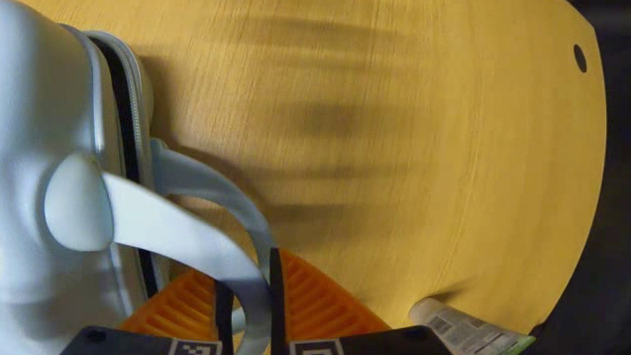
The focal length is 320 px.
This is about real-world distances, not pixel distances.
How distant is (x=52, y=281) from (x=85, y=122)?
64 mm

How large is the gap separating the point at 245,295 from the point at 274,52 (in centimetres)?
19.7

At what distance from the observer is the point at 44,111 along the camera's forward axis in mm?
66

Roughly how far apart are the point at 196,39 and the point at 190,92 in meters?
0.050

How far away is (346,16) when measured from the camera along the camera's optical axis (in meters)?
0.239

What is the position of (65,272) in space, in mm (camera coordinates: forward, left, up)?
(76, 77, -40)

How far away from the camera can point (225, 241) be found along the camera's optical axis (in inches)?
4.09

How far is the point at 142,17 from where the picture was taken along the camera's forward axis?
19.3 cm

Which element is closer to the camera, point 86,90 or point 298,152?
point 86,90

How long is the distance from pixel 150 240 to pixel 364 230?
0.633 feet

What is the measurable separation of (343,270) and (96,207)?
0.215 meters

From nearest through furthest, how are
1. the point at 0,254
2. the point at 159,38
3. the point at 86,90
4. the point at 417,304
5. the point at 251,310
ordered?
the point at 0,254 → the point at 86,90 → the point at 251,310 → the point at 159,38 → the point at 417,304

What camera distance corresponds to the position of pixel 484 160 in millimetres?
292

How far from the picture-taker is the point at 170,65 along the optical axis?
205mm

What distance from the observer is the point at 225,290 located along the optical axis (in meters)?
0.108

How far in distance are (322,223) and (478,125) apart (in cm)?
18.9

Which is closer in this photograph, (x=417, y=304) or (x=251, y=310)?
(x=251, y=310)

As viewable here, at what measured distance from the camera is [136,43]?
0.195 metres

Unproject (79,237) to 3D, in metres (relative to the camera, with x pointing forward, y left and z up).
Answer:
(0.074, 0.068, -0.024)

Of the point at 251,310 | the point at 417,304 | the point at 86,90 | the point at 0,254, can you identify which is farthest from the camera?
the point at 417,304

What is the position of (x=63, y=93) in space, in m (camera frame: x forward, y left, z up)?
(0.073, 0.079, 0.027)

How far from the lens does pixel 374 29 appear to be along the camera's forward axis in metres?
0.247

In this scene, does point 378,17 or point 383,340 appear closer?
point 383,340
